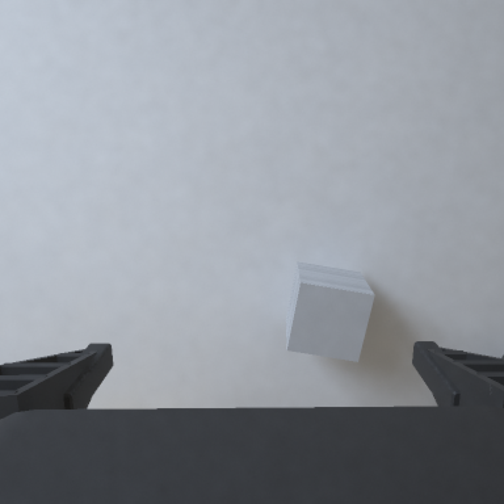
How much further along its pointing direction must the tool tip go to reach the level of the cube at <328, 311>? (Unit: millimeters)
19 mm
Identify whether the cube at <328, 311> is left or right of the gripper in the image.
right
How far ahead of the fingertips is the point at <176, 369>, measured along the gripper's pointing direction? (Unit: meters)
0.05 m
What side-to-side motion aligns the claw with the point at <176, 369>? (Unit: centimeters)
4 cm left
